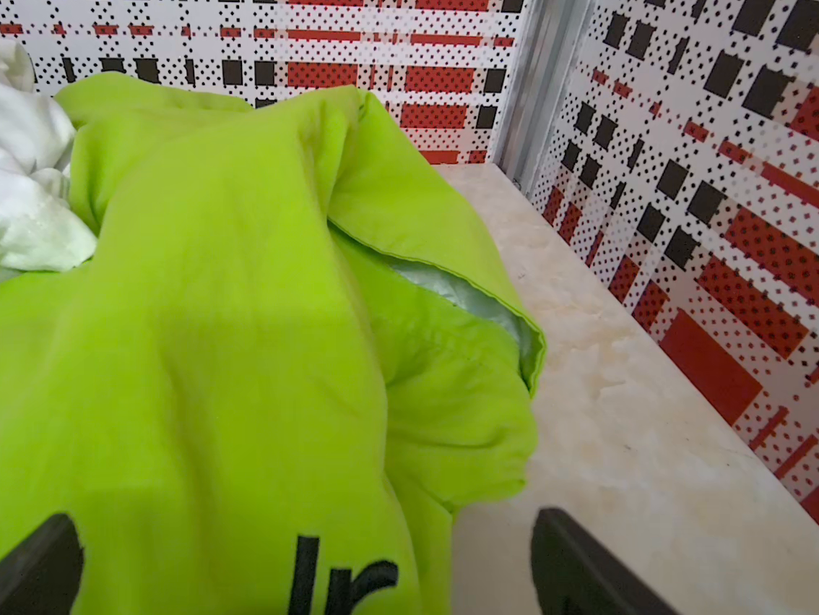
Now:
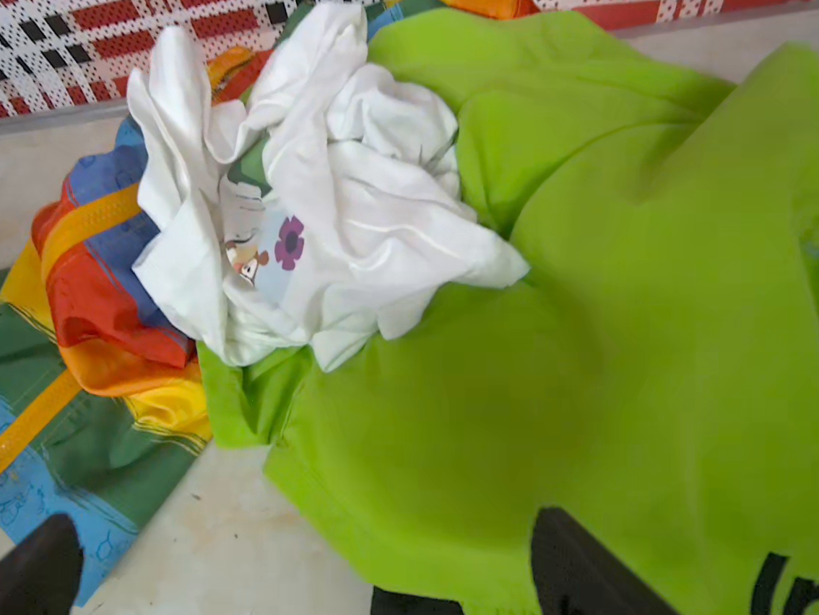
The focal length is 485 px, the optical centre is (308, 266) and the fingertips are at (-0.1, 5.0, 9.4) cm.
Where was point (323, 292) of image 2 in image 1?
out of view
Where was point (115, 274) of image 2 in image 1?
out of view
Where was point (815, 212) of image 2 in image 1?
[373, 211]
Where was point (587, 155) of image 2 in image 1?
[171, 141]
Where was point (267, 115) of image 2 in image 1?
out of view
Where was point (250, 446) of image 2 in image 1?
out of view
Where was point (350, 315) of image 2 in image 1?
out of view
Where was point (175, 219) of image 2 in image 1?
out of view
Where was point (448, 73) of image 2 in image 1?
[98, 111]
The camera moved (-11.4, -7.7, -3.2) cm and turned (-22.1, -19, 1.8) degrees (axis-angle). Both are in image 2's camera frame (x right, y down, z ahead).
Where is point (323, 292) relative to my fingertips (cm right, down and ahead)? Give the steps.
Match in image 1: out of view, so can't triangulate
Depth by eye: about 22.5 cm
Right of the camera = (x - centre x) * depth / focal length = (323 - 308) * 22.5 / 485 = 0.7 cm
Down from the camera = (y - centre y) * depth / focal length = (292 - 266) * 22.5 / 485 = 1.2 cm
Offset = (right, down, depth) - fingertips = (0.7, 1.2, 22.5) - (-0.1, 5.0, 9.4) = (0.8, -3.8, 13.1) cm
Between the fingers? no
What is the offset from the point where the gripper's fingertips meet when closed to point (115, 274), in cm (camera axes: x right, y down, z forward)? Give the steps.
Match in image 1: out of view, so can't triangulate
Depth by eye: about 27.5 cm
Right of the camera = (x - centre x) * depth / focal length = (115 - 308) * 27.5 / 485 = -10.9 cm
Down from the camera = (y - centre y) * depth / focal length = (274 - 266) * 27.5 / 485 = 0.5 cm
Offset = (right, down, depth) - fingertips = (-10.9, 0.5, 27.5) - (-0.1, 5.0, 9.4) = (-10.8, -4.5, 18.1) cm
Between the fingers? no
